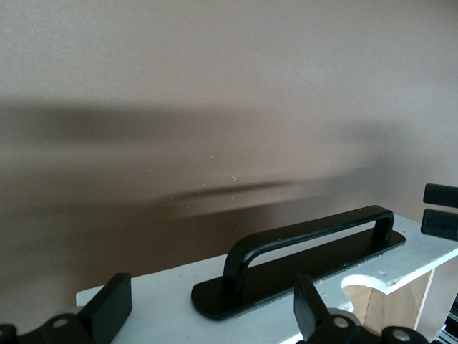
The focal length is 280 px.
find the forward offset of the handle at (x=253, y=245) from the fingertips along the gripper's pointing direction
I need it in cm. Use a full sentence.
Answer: In the gripper's forward direction, the gap from the tips to the handle at (x=253, y=245) measures 0.9 cm.
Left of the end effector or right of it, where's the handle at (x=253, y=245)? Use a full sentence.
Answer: To reach the handle at (x=253, y=245), the hand has to go right.
